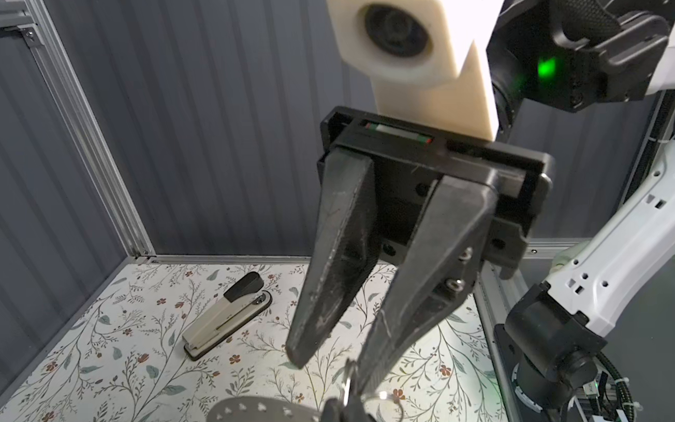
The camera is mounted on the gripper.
(1) Camera-to-surface at (235, 316) range?
1) 2.710 m
2) 1.256 m
3) 0.270 m
4) 0.582 m
Solution: 4
(2) How far is the surface at (235, 316) from the surface at (235, 39)?
1) 0.424 m
2) 0.286 m
Solution: 1
(3) Say whether the surface at (591, 347) is located less than 0.2 m from the camera that shot this.
1) No
2) Yes
Solution: 1
(4) Which is closer to where the photo was taken from, the surface at (113, 174) or the surface at (160, 40)?
1) the surface at (113, 174)
2) the surface at (160, 40)
Solution: 2
(5) What is the distance between the camera and the surface at (584, 211)?
1) 1.210 m
2) 2.195 m
3) 0.667 m
4) 0.368 m
Solution: 3
(6) How far back from the lens is the surface at (235, 39)?
1) 0.574 m
2) 0.323 m
Solution: 1
